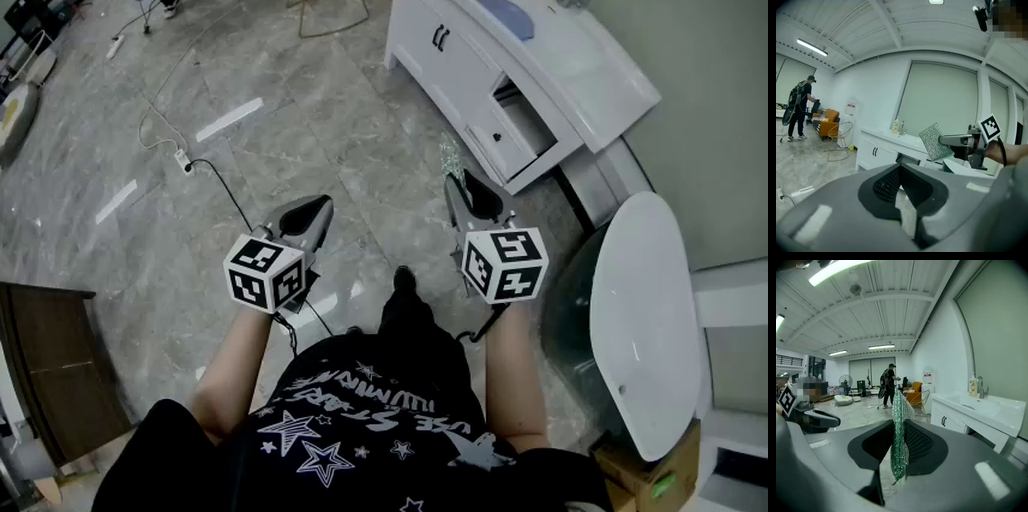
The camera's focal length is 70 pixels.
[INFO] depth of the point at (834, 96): 232 cm.
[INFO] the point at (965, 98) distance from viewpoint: 109 cm.
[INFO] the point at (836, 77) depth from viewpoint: 250 cm.
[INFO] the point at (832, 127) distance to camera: 153 cm.
